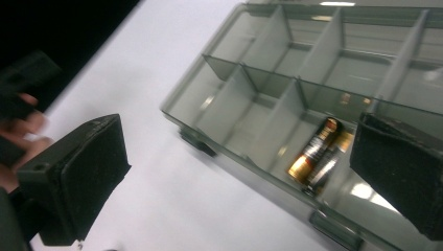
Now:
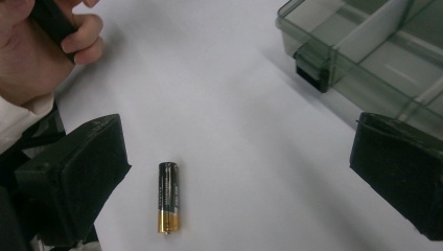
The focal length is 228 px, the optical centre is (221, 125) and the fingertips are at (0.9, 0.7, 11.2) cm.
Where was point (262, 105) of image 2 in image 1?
[176, 177]
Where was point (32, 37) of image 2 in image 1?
out of view
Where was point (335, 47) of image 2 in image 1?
[197, 130]
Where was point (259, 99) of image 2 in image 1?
[174, 173]
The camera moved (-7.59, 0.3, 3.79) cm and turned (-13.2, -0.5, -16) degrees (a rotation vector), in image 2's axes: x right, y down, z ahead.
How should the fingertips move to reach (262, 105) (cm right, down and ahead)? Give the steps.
In image 1: (176, 177)
Lens distortion: small
Corrected for the turn = (176, 177) rotated by (13.2, 0.5, 16) degrees = (174, 110)
Disparity in x = 174 - 262 = -88 px
Pixels from centre = 174 - 221 = -47 px
Depth = (focal length · move right - pixels from centre · move ahead) / disparity = (228 · (-7.59) - (-47) · 3.79) / (-88) = (-1730.52 - (-178.13)) / (-88) = -1552.39 / (-88) = 17.6 cm
Right of the camera = (x - centre x) · depth / focal length = (262 - 221) · 17.6 / 228 = 3.2 cm
Down from the camera = (y - centre y) · depth / focal length = (105 - 125) · 17.6 / 228 = -1.5 cm
Offset = (right, down, depth) - fingertips = (3.2, -1.5, 17.6) - (0.9, 0.7, 11.2) = (2.3, -2.2, 6.4) cm
Would closing now pinch that exact spot? no
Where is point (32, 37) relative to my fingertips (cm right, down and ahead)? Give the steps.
In image 1: out of view, so can't triangulate
Depth by eye ≈ 20.4 cm
Right of the camera ≈ -17.0 cm
Down from the camera ≈ -8.0 cm
Offset = (right, down, depth) - fingertips = (-17.0, -8.0, 20.4) - (0.9, 0.7, 11.2) = (-17.9, -8.7, 9.2) cm
Would closing now pinch that exact spot? no
